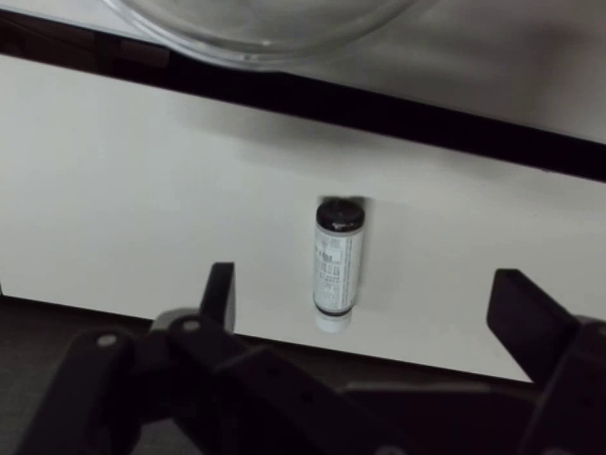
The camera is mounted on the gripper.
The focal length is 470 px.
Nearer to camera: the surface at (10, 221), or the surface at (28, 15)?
the surface at (28, 15)
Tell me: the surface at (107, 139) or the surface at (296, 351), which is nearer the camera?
the surface at (107, 139)
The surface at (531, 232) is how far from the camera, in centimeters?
26.0 centimeters
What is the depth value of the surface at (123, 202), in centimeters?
24.5 centimeters
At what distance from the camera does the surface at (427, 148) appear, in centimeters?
22.9 centimeters
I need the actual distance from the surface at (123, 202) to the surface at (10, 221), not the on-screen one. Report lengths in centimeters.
6.6 centimeters
